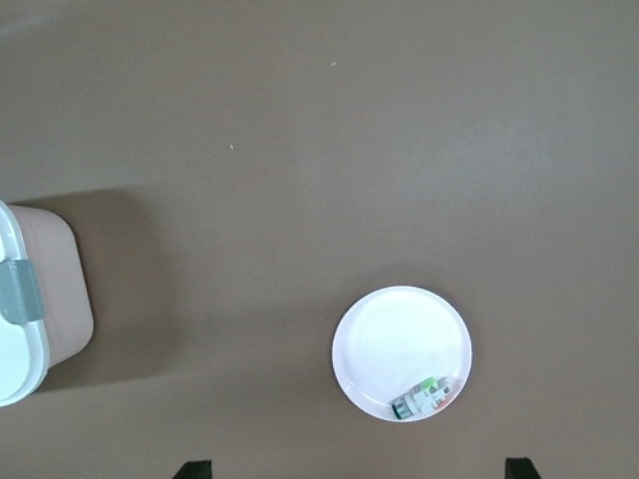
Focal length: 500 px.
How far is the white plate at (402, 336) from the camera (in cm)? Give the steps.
Physical size: about 18.3 cm
Edges: (353, 402), (450, 305)
Size in the image = sqrt((450 - 353)^2 + (402 - 305)^2) = 137 px
Distance = focal length * physical size / size in the image = 500 * 18.3 / 137 = 66.8 cm
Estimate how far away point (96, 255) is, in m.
0.66
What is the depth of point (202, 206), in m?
0.65
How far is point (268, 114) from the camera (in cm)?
63.6
